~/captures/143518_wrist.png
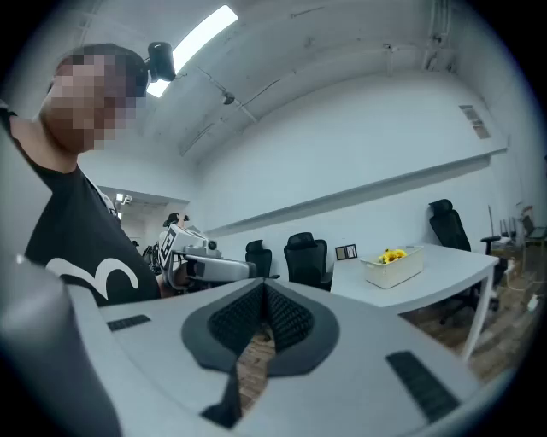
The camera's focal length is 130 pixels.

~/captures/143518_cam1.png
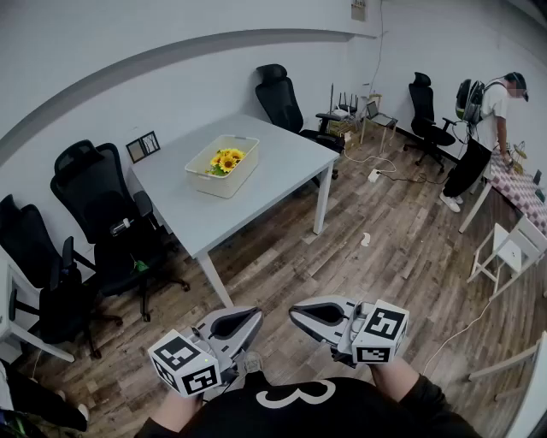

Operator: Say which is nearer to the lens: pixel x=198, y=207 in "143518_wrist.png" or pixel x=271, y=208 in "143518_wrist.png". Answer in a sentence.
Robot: Of the two, pixel x=198, y=207 in "143518_wrist.png" and pixel x=271, y=208 in "143518_wrist.png", the one nearest the camera is pixel x=271, y=208 in "143518_wrist.png".
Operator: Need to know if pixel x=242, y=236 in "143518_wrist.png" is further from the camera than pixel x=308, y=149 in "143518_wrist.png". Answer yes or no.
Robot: Yes.
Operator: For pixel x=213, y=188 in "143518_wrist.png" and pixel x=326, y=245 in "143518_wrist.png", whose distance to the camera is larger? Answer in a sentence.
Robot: Comparing how far pixel x=213, y=188 in "143518_wrist.png" and pixel x=326, y=245 in "143518_wrist.png" are from the camera, the farther is pixel x=213, y=188 in "143518_wrist.png".
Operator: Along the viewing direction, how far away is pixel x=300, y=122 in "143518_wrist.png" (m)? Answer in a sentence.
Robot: The estimated depth of pixel x=300, y=122 in "143518_wrist.png" from the camera is 1.47 m.
